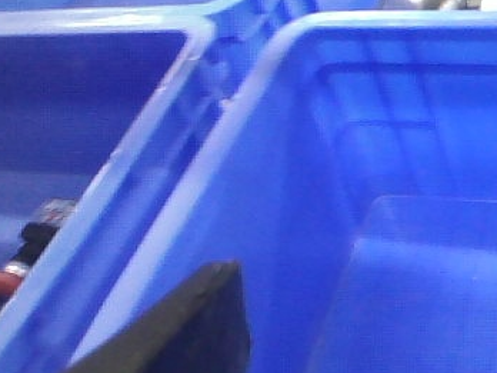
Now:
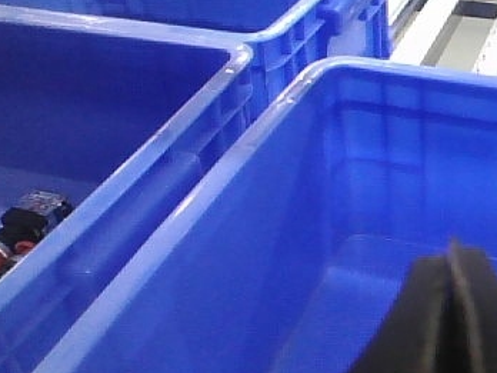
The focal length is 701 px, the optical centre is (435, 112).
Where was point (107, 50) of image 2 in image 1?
[68, 49]
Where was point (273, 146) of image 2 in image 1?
[243, 150]
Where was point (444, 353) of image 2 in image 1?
on the gripper
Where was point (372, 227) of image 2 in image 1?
[396, 187]
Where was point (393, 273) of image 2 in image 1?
[425, 236]
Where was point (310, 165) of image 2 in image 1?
[303, 147]
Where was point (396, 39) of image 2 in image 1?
out of view
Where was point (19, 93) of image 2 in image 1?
[4, 103]
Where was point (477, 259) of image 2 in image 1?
on the gripper
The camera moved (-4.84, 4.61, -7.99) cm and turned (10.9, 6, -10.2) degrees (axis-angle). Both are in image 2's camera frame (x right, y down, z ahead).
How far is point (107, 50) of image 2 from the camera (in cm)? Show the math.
Same point in image 1: (68, 49)
Lens distortion: small
With the camera's turn undone = (68, 49) rotated by (-10.9, -6, 10.2) degrees = (-21, 108)
Shift in x = -21 − 107 = -128 px
Pixels from centre = -21 − 435 = -456 px
Depth = (focal length × move right − pixels from centre × move ahead) ÷ shift = (701 × (-4.84) − (-456) × (-7.99)) ÷ (-128) = (-3392.84 − 3643.44) ÷ (-128) = -7036.28 ÷ (-128) = 55.0 cm
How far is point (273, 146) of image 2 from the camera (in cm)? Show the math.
Same point in image 1: (243, 150)
Lens distortion: small
With the camera's turn undone = (243, 150) rotated by (-10.9, -6, 10.2) degrees = (139, 246)
Shift in x = 139 − 273 = -134 px
Pixels from centre = 139 − 435 = -296 px
Depth = (focal length × move right − pixels from centre × move ahead) ÷ shift = (701 × (-4.84) − (-296) × (-7.99)) ÷ (-134) = (-3392.84 − 2365.04) ÷ (-134) = -5757.88 ÷ (-134) = 43.0 cm
